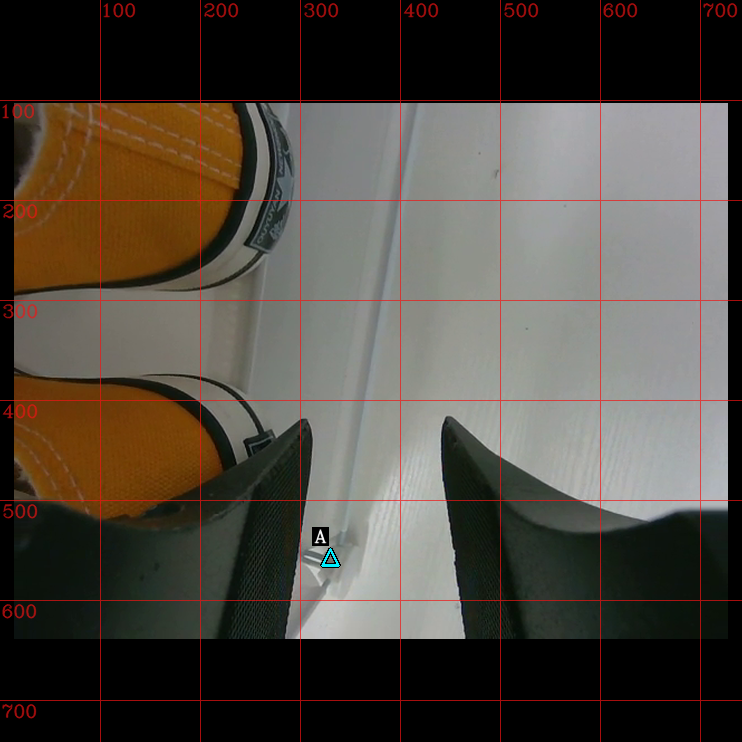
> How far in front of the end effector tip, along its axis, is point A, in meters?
0.012 meters
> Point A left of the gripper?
yes
